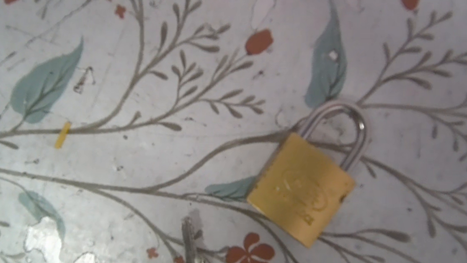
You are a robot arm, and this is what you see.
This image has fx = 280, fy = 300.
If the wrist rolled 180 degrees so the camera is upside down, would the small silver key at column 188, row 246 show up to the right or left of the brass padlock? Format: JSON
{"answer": "right"}
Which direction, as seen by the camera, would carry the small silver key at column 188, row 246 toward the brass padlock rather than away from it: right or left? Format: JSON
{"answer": "right"}
